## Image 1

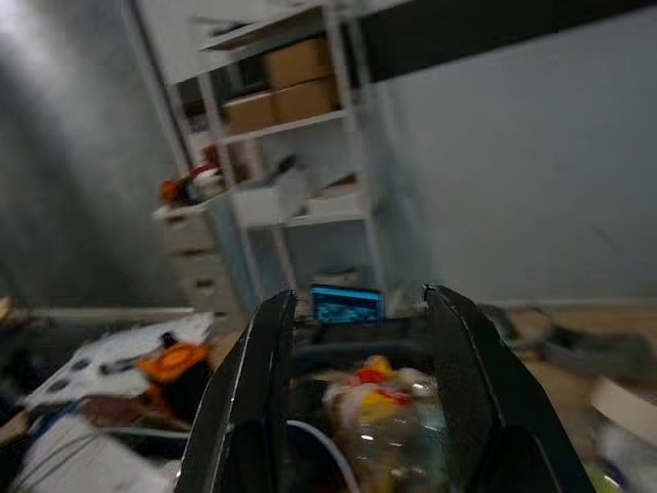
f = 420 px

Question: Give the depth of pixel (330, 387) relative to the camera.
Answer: 38 cm

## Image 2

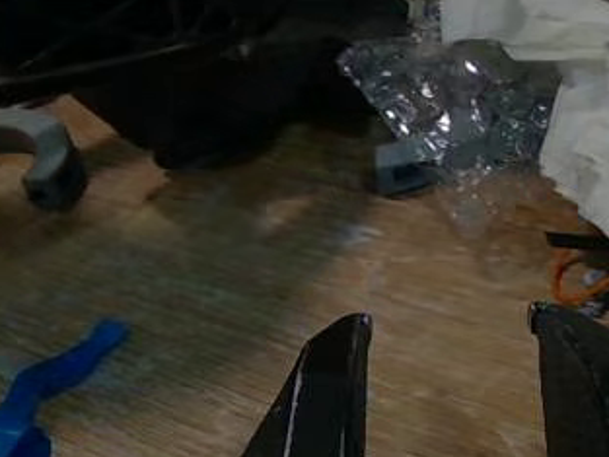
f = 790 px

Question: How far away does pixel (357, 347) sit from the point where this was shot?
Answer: 10 cm

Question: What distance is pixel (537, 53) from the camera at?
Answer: 18 cm

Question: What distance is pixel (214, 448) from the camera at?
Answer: 15 cm

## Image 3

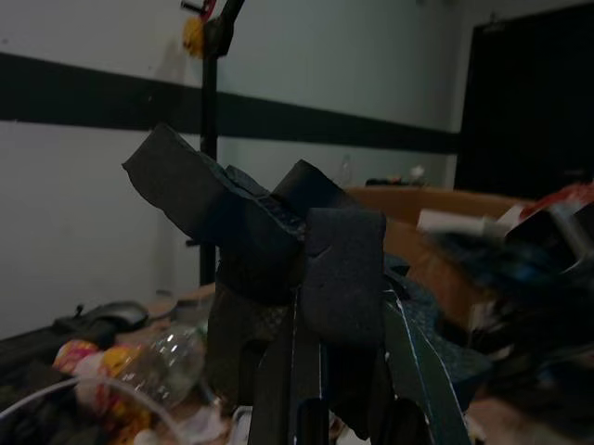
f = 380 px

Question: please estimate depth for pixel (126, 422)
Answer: 34 cm

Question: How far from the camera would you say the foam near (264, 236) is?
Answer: 10 cm

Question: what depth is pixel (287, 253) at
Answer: 10 cm

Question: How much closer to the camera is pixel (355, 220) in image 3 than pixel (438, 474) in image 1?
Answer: 18 cm

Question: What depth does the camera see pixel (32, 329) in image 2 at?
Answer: 19 cm

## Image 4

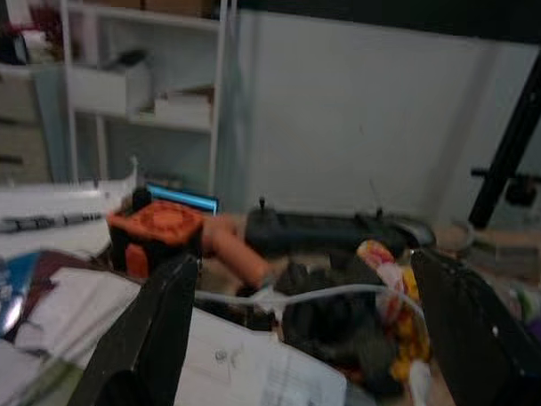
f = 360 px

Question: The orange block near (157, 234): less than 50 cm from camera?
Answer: yes

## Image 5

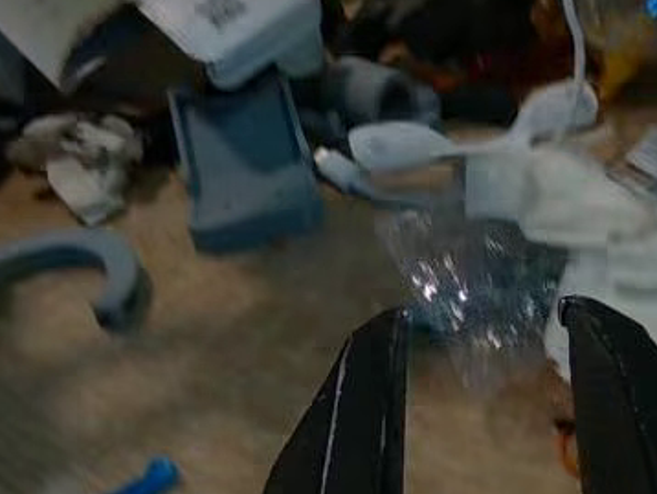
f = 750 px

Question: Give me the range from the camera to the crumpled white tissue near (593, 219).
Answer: 19 cm

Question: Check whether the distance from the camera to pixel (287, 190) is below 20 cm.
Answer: no

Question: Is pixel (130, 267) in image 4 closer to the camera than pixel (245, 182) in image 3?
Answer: no

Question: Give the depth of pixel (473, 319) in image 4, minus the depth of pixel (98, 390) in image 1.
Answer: -48 cm

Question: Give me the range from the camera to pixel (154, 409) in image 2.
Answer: 16 cm

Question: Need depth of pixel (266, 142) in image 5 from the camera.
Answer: 29 cm

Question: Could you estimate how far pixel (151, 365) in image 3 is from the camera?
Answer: 33 cm

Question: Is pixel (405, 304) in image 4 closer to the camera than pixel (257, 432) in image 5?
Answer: no

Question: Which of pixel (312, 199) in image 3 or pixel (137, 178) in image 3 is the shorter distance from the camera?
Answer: pixel (137, 178) in image 3

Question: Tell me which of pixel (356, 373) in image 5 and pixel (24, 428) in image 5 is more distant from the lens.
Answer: pixel (24, 428) in image 5

